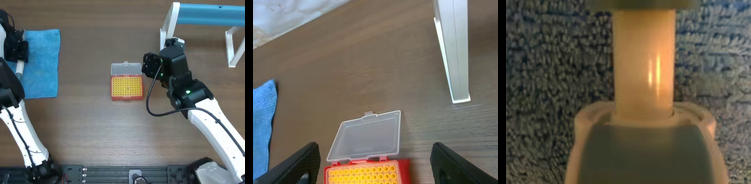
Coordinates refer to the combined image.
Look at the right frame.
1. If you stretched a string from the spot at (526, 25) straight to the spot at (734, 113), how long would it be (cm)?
The distance of the spot at (526, 25) from the spot at (734, 113) is about 6.1 centimetres.
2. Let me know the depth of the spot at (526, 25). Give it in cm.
The camera is separated from the spot at (526, 25) by 7.5 centimetres.
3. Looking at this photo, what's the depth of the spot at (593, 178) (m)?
Relative to the camera, the spot at (593, 178) sits at a depth of 0.069 metres.
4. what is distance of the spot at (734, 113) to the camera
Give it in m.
Along the camera's viewing axis, the spot at (734, 113) is 0.085 metres out.
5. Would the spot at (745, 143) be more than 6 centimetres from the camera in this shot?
Yes
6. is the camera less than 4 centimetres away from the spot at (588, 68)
No
